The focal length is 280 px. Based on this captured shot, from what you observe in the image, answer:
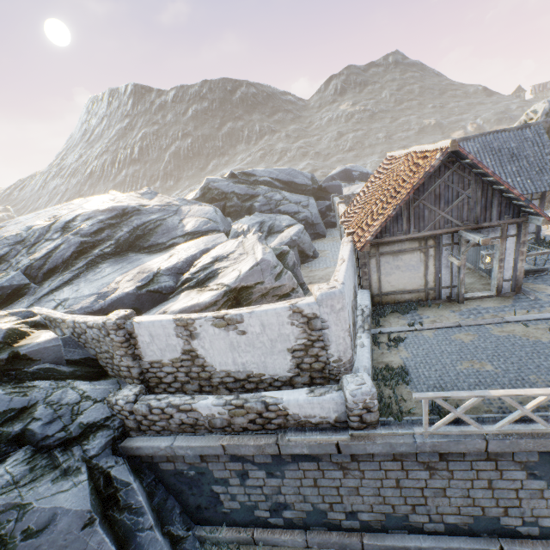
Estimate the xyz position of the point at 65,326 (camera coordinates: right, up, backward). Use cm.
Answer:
(-712, -174, -936)

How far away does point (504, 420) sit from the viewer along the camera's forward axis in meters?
5.78

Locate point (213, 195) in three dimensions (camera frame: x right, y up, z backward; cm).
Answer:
(-606, 784, -2712)

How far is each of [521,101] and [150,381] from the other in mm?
112860

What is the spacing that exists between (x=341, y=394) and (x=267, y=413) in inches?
76.0

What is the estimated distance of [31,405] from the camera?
7141 millimetres

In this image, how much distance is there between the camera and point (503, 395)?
5484 mm

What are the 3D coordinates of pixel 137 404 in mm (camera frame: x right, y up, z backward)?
(-3744, -3533, -7512)

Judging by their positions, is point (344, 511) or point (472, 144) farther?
point (472, 144)

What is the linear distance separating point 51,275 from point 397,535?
17377 millimetres

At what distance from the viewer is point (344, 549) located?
281 inches

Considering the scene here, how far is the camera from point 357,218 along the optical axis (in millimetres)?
13078

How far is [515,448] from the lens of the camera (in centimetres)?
584

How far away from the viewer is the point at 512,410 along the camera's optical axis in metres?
6.36

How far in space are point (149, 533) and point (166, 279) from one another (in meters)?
8.85

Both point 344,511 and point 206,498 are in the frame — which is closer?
point 344,511

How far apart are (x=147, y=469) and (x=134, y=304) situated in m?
6.30

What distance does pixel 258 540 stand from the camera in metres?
7.48

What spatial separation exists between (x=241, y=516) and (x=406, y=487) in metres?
4.52

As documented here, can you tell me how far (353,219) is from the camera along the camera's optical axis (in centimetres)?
1350

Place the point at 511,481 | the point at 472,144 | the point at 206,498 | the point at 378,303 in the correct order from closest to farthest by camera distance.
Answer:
the point at 511,481 → the point at 206,498 → the point at 378,303 → the point at 472,144

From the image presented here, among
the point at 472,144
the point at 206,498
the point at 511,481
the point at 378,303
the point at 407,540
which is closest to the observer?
the point at 511,481

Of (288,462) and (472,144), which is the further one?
(472,144)
